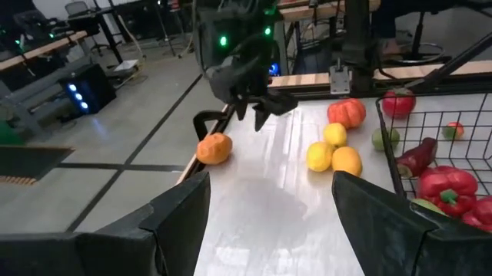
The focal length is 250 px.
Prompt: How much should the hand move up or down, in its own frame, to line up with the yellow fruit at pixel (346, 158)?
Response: 125 millimetres down

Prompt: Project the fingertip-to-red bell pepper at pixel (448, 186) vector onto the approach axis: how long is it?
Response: 203 millimetres

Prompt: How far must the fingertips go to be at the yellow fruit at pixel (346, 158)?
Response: 370 millimetres

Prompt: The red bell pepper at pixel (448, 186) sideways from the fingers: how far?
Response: 266 millimetres right

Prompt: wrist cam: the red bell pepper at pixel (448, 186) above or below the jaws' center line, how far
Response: 121 millimetres down

